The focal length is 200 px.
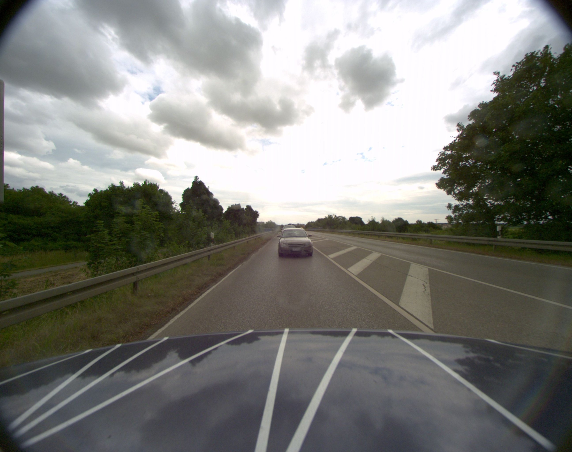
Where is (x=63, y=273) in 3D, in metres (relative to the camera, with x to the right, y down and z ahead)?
(-17.36, 3.51, 15.56)

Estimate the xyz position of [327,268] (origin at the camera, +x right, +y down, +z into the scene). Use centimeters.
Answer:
(153, 153, 758)

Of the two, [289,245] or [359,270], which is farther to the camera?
[289,245]

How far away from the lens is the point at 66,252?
25.4 m

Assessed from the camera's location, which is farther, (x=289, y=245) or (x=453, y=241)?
(x=453, y=241)

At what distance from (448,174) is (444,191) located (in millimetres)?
1862

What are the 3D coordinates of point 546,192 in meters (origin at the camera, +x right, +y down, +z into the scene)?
(11.41, -1.56, 8.85)

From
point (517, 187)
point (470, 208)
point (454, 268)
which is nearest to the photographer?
point (454, 268)

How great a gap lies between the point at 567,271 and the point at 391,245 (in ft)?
27.2

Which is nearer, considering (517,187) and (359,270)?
(359,270)

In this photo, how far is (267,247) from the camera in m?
15.8

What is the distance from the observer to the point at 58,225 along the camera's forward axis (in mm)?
28653

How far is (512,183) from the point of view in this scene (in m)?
9.56

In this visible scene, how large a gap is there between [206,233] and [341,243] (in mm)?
10787

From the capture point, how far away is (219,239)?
1575 cm

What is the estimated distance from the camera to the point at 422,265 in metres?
7.71

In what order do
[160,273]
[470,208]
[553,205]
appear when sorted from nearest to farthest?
[160,273] < [553,205] < [470,208]

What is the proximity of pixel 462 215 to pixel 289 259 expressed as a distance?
13.0 meters

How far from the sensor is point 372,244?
1599 centimetres

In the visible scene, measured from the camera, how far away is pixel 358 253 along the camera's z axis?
1112 centimetres

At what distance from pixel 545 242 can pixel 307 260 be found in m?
10.6

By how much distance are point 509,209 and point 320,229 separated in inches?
1859

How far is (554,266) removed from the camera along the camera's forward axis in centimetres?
666
